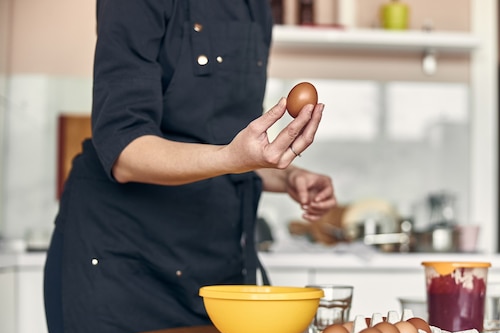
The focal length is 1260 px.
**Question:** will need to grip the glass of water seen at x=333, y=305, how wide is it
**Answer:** ~0.08 meters

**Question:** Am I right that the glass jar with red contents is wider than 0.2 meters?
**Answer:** no

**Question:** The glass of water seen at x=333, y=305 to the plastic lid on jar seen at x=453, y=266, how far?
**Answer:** ~0.20 meters

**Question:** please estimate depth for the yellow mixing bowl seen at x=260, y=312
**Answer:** ~1.80 meters

